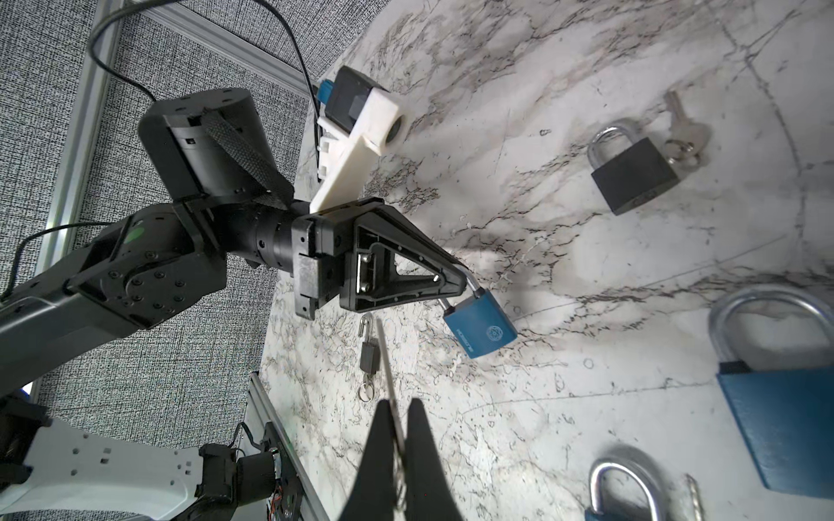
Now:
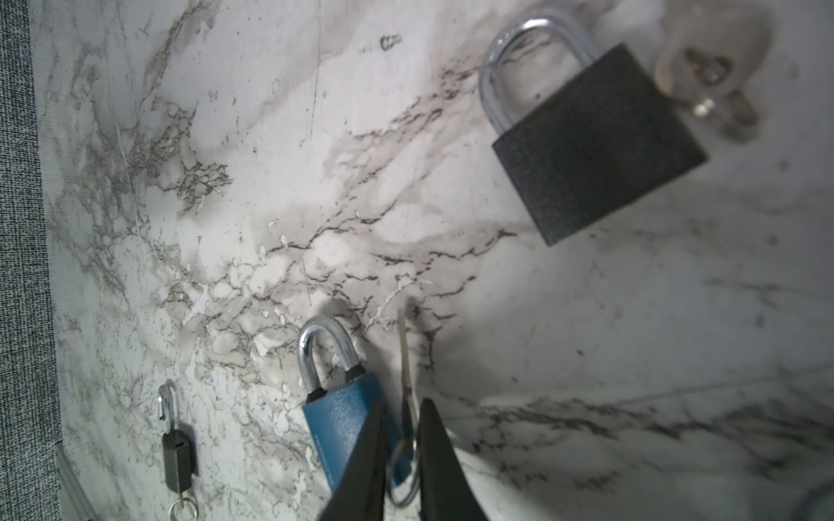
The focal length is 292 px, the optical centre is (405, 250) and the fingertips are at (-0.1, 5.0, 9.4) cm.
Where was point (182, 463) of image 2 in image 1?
[374, 357]
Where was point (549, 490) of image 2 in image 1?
[610, 334]
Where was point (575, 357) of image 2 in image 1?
[626, 266]
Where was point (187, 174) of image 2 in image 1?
[408, 194]
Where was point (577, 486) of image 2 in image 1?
[624, 329]
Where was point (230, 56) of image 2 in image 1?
[450, 136]
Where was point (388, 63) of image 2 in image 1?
[543, 141]
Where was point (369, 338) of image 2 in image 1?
[515, 271]
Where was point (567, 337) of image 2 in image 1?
[623, 258]
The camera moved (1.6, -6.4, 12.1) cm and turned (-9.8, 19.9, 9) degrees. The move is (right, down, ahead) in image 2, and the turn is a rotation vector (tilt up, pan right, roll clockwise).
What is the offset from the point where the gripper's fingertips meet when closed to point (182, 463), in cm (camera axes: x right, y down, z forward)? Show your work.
In image 1: (374, 357)
Lens distortion: small
Corrected for the turn = (374, 357) rotated by (9.8, -19.9, -9) degrees = (282, 322)
Parallax in y = 322 - 463 = -141 px
Pixels from centre = 322 - 250 = 72 px
Depth = (focal length * move down - pixels from centre * move ahead) / parallax = (292 * (-6.4) - 72 * 12.1) / (-141) = (-1868.8 - 871.2) / (-141) = -2740 / (-141) = 19.4 cm
Right of the camera: about -14.8 cm
Down from the camera: about 13.4 cm
Offset = (right, down, depth) - fingertips = (-14.8, 13.4, 19.4) - (-0.1, 5.0, 9.4) = (-14.7, 8.4, 10.0) cm
Would the fingertips close on that exact spot? no
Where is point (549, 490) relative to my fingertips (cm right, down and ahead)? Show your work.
In image 1: (610, 334)
Lens distortion: small
Corrected for the turn = (610, 334) rotated by (9.8, -19.9, -9) degrees = (486, 253)
Parallax in y = 253 - 490 = -237 px
Pixels from centre = 253 - 250 = 3 px
Depth = (focal length * move down - pixels from centre * move ahead) / parallax = (292 * (-6.4) - 3 * 12.1) / (-237) = (-1868.8 - 36.3) / (-237) = -1905.1 / (-237) = 8.0 cm
Right of the camera: about 4.0 cm
Down from the camera: about 6.3 cm
Offset = (right, down, depth) - fingertips = (4.0, 6.3, 8.0) - (-0.1, 5.0, 9.4) = (4.1, 1.3, -1.4) cm
Would the fingertips close on that exact spot? maybe
